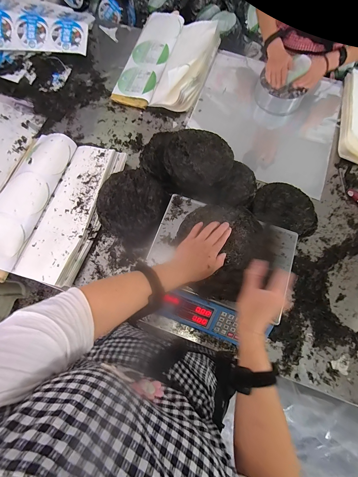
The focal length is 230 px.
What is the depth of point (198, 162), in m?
0.696
